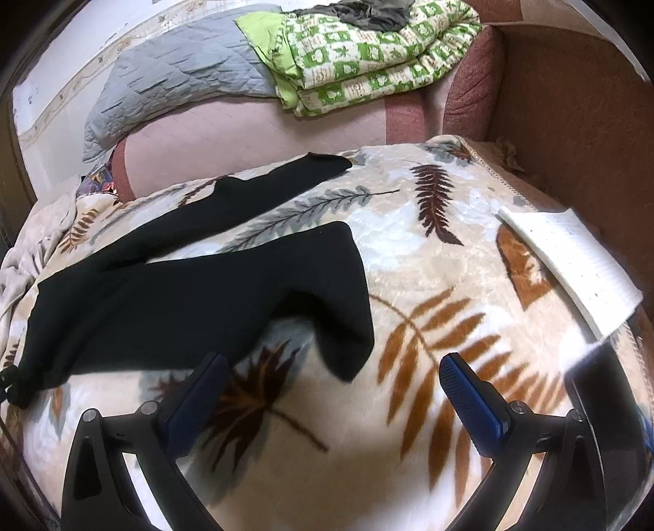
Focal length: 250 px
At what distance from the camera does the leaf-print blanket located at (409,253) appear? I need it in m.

0.215 m.

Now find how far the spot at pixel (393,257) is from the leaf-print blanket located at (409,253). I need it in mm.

16 mm.

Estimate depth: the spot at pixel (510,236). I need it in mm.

225 mm.

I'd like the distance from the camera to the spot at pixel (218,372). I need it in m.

0.095 m.

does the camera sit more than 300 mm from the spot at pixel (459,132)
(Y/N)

Y.

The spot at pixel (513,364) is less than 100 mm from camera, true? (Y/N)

N.

